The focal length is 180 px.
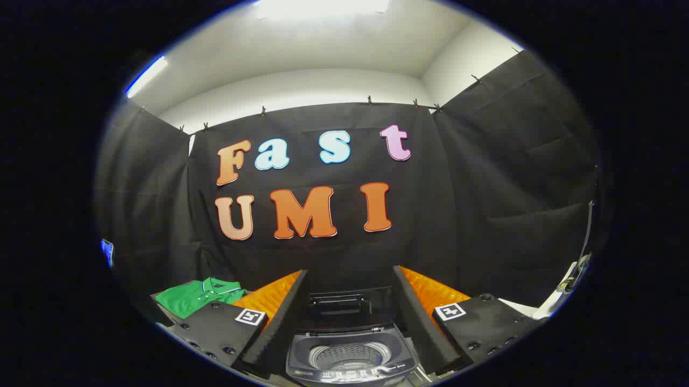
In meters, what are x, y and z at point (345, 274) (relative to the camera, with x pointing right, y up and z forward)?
(-0.017, -0.513, 0.979)

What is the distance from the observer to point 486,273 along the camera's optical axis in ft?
2.617

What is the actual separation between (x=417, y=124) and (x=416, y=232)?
3.069ft

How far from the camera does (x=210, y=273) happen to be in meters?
0.909

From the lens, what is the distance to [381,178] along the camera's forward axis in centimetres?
108.6

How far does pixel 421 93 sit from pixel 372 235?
6.294 feet

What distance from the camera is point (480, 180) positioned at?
925mm

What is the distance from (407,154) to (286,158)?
2.690ft

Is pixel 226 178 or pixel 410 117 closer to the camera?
pixel 226 178

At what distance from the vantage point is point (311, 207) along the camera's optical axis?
3.361ft

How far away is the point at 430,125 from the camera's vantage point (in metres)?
1.206

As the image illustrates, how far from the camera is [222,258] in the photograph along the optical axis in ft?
3.264

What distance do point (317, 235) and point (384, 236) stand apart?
39.7cm

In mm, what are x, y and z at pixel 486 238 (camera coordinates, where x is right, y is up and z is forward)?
(889, -278, 858)

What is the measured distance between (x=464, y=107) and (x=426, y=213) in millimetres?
1046

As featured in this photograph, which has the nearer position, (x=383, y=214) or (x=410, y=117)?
(x=383, y=214)

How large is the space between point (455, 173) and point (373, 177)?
627 millimetres

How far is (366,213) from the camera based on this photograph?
40.94 inches

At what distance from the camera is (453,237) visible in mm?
1051

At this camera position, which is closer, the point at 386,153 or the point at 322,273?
the point at 322,273

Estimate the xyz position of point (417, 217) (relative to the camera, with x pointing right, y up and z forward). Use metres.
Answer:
(0.441, -0.121, 1.057)
